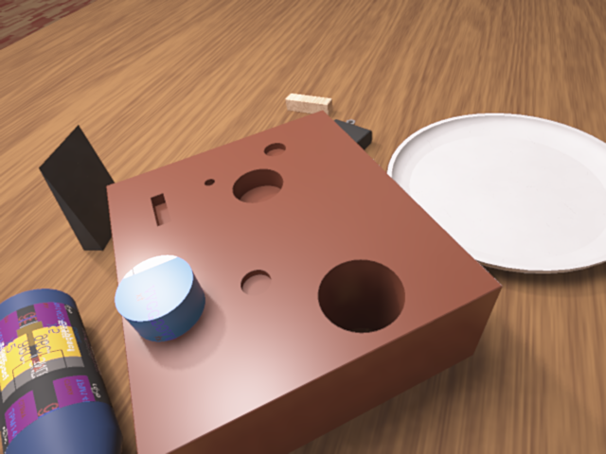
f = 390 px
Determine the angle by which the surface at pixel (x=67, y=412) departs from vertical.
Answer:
58 degrees
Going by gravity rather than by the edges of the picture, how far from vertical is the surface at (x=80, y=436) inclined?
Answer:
46 degrees
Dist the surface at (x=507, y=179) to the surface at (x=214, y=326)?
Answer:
11.4 inches
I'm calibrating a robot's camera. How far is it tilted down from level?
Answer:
46 degrees
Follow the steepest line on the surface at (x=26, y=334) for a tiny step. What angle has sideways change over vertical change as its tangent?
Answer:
80 degrees
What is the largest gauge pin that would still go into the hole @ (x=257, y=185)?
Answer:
1.4 inches
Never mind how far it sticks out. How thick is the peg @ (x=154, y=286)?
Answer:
1.5 inches
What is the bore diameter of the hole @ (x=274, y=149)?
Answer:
0.7 inches
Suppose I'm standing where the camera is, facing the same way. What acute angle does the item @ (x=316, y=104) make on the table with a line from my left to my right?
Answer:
26 degrees
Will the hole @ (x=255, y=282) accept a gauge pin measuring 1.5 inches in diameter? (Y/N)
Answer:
N
